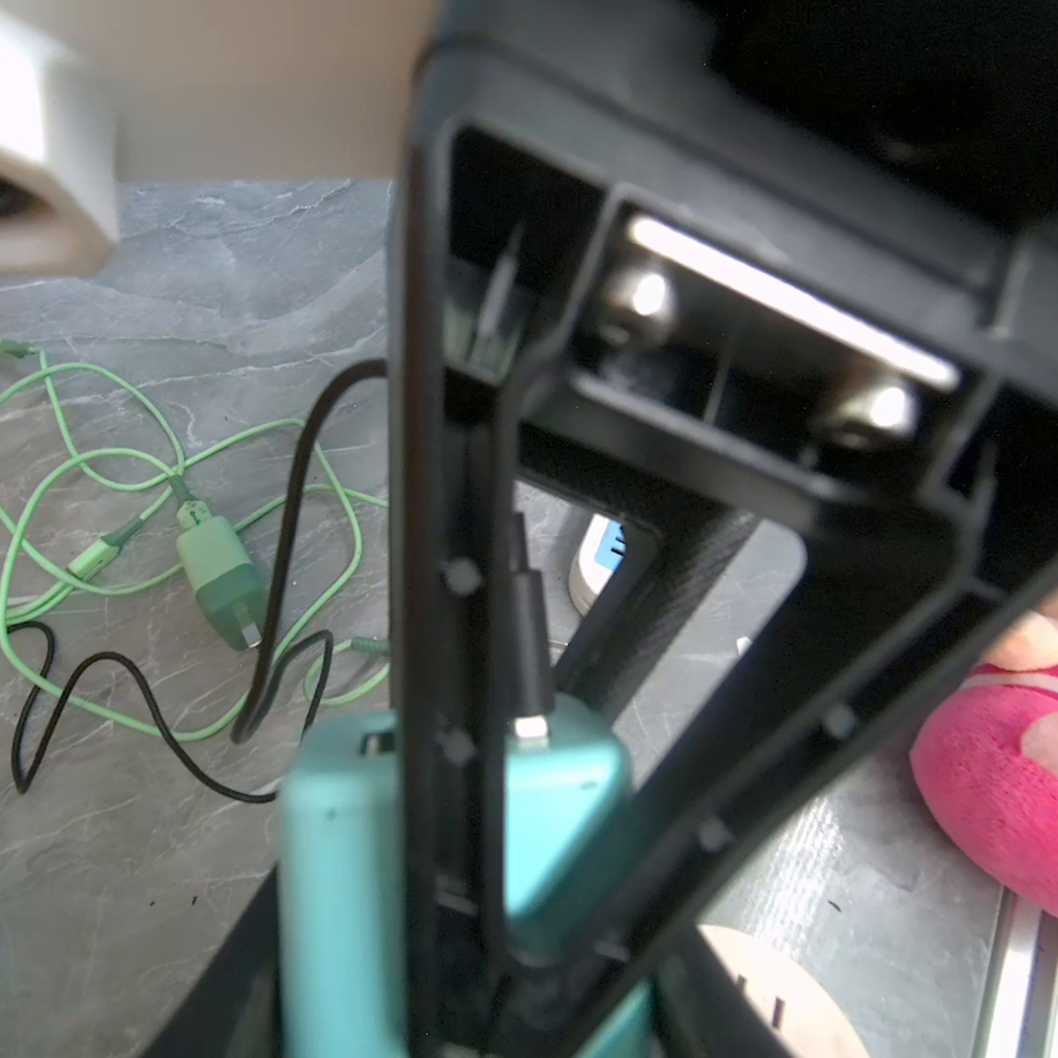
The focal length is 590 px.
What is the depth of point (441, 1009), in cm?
6.0
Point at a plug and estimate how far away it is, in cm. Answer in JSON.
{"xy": [231, 592], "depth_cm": 26.0}
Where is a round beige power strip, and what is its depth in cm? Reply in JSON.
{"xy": [795, 1004], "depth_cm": 19.8}
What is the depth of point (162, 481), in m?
0.339
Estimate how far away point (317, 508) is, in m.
0.331
